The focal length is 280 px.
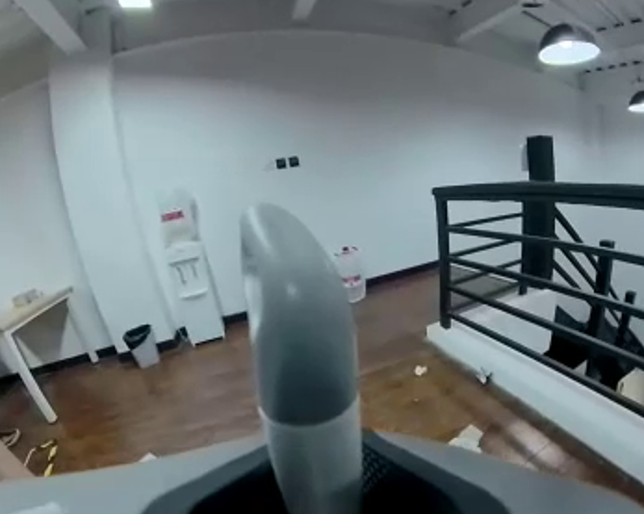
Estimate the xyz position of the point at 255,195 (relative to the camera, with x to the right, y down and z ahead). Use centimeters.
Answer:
(-60.7, -56.3, 252.4)

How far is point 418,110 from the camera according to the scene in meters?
2.826

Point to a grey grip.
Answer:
(299, 379)

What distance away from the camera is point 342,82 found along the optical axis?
2.552 m

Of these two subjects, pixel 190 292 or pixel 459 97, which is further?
pixel 459 97

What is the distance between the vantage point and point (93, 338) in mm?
2195

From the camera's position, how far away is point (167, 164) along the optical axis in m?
2.232

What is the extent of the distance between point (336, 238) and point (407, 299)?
3.018 feet

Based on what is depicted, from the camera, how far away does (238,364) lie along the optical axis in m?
1.862

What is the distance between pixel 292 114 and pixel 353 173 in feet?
2.653

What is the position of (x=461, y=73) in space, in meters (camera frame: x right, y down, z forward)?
(1.624, -2.243, 2.880)

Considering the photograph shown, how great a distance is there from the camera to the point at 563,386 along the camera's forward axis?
3.048ft

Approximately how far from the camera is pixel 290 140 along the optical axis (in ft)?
8.308

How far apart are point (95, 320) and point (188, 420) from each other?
1661 millimetres

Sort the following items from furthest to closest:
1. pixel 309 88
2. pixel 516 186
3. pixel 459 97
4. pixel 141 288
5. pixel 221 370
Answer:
pixel 459 97
pixel 309 88
pixel 141 288
pixel 221 370
pixel 516 186

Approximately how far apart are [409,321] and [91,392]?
2.581m

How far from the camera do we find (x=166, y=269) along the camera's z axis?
2339 millimetres

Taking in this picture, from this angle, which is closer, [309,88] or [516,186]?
[516,186]
